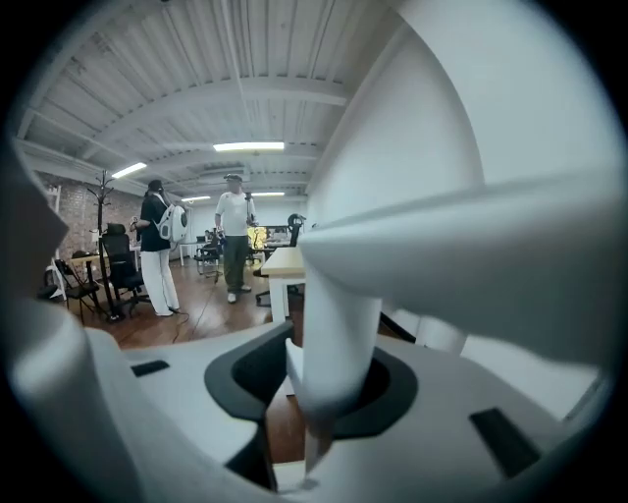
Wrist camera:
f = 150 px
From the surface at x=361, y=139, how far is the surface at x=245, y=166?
11.9 ft

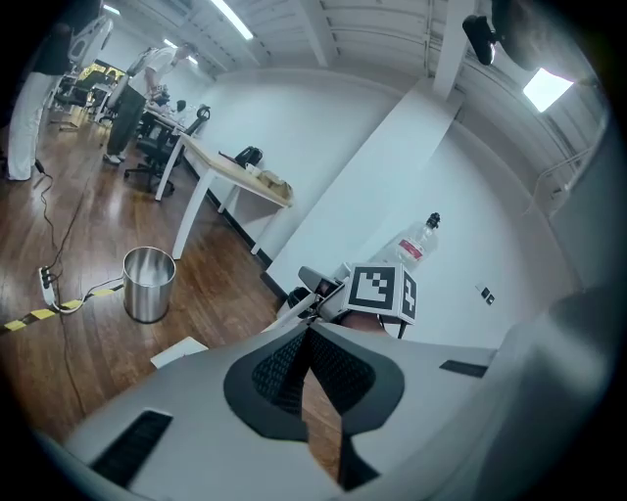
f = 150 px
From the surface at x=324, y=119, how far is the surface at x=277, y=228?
4.7 ft

